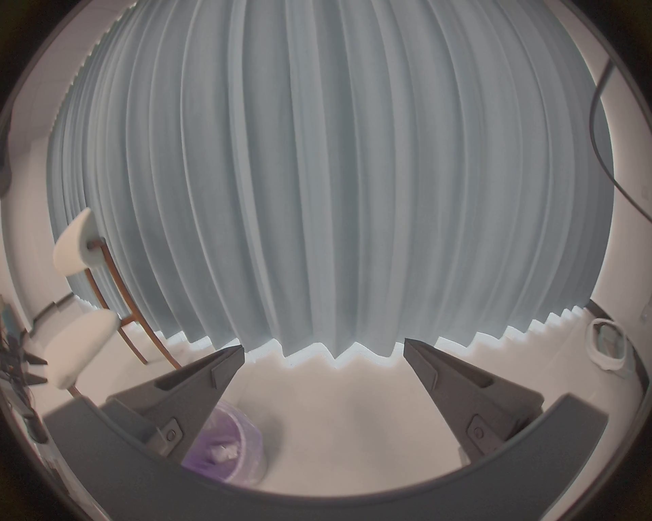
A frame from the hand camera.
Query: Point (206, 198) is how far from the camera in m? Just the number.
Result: 0.482
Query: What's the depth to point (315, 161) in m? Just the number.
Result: 0.444
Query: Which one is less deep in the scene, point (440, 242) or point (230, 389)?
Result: point (440, 242)
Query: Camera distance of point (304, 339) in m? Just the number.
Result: 0.741
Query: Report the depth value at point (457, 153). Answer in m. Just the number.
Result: 0.385
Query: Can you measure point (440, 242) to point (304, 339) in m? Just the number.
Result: 0.661
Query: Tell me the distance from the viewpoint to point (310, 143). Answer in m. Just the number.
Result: 0.437
